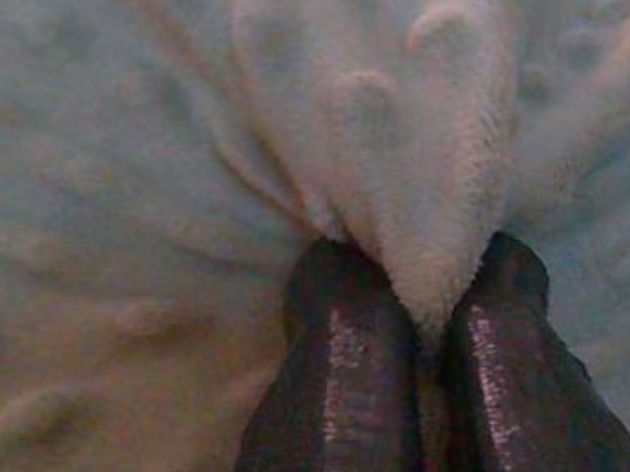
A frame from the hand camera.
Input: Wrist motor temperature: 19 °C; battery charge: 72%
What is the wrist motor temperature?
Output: 19 °C
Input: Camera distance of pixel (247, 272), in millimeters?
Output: around 97 mm
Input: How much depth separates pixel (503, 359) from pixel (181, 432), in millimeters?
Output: around 21 mm
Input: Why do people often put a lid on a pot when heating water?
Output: A lid keeps heat in, so the water boils sooner.
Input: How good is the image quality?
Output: The image is dim, grainy and rather blurry.
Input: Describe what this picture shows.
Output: Two dark, shiny gripper fingers are at or near a bunched-up piece of pale, fuzzy fabric with raised bumps.
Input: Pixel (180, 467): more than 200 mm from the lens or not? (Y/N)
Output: N
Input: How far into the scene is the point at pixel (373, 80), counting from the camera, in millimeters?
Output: around 90 mm
